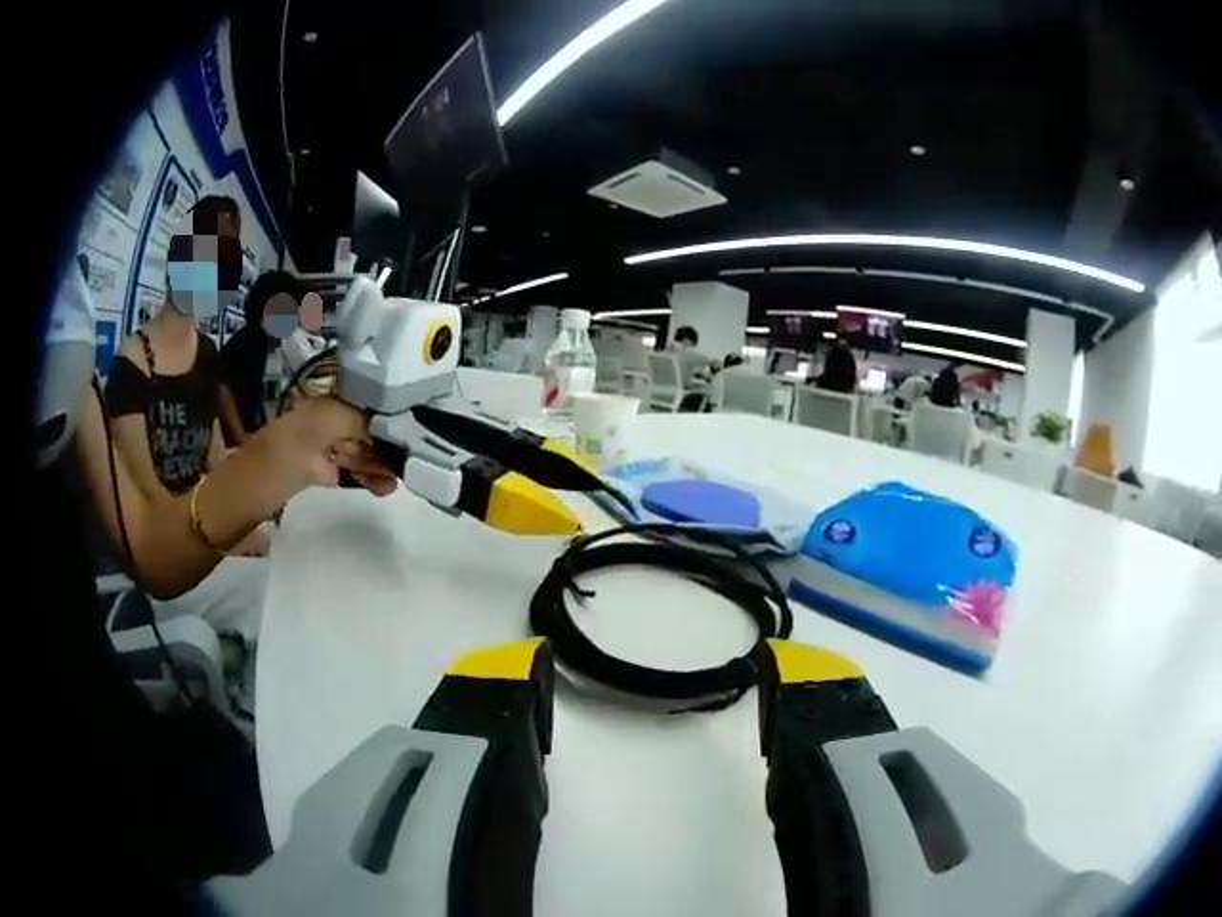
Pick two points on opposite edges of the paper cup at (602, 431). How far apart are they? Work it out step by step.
Physical size: about 5.3 cm
Endpoints: (575, 431), (627, 431)
Size in the image = 627 - 575 = 52 px
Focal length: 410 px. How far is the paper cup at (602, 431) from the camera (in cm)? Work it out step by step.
Distance = focal length * physical size / size in the image = 410 * 5.3 / 52 = 41.8 cm
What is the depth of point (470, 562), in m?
0.229
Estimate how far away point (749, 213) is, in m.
3.310
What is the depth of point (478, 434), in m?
0.253
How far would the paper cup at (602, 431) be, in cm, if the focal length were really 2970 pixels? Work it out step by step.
Distance = focal length * physical size / size in the image = 2970 * 5.3 / 52 = 302.7 cm
